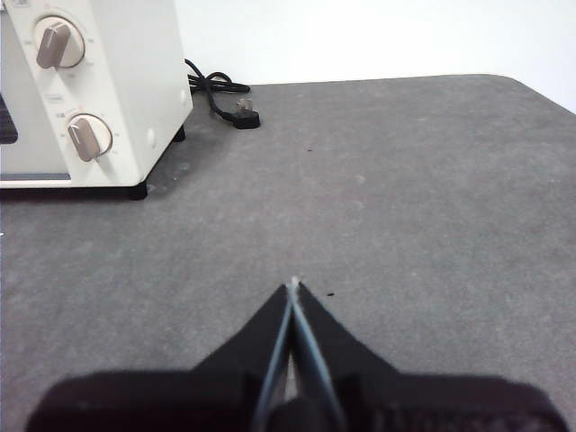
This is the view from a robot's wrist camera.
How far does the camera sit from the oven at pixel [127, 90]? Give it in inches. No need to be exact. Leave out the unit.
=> 14
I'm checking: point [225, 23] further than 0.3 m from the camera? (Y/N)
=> Y
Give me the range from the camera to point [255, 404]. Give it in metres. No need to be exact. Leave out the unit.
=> 0.07
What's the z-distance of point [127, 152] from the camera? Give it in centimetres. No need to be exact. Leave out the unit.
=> 36
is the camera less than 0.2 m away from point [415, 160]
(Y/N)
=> N
